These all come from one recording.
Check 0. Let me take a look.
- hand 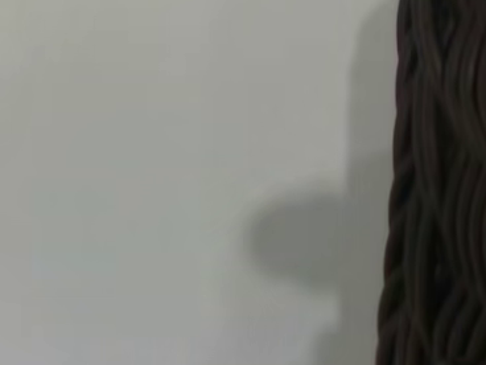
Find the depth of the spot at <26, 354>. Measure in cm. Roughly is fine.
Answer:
about 31 centimeters
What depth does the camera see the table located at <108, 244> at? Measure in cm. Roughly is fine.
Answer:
about 31 centimeters
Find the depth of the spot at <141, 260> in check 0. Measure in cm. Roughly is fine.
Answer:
about 30 centimeters
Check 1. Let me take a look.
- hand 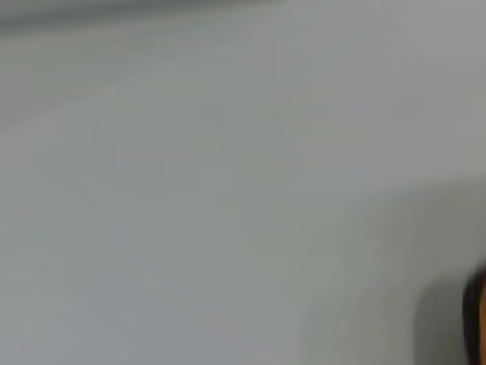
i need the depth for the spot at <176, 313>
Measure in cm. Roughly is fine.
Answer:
about 63 centimeters
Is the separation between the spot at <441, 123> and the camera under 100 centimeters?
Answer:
yes
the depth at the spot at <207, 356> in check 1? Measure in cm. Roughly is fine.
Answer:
about 62 centimeters
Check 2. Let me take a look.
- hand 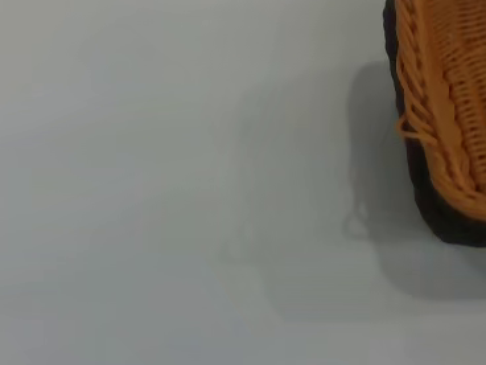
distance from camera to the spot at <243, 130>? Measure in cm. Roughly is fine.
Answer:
about 63 centimeters
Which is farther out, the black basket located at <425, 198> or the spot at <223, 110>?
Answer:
the spot at <223, 110>
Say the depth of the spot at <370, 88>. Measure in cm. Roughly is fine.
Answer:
about 65 centimeters
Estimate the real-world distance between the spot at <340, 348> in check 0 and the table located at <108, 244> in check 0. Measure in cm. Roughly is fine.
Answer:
about 10 centimeters
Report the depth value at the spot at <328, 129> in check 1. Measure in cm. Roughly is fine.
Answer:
about 69 centimeters
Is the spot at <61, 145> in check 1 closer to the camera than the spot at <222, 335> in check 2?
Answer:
no
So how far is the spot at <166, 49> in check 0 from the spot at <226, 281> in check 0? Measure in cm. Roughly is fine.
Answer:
about 9 centimeters
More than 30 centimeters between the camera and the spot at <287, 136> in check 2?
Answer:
yes
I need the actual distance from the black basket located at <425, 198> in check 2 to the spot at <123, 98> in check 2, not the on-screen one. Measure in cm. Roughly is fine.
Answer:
about 26 centimeters
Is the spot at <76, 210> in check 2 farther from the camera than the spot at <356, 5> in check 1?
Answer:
no
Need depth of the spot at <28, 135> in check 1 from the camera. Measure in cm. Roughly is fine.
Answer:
about 68 centimeters
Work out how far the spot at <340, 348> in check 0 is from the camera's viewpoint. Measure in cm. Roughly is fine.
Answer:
about 28 centimeters
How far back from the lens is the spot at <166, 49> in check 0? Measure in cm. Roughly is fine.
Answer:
about 31 centimeters
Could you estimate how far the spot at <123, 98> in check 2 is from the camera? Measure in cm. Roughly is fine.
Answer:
about 65 centimeters
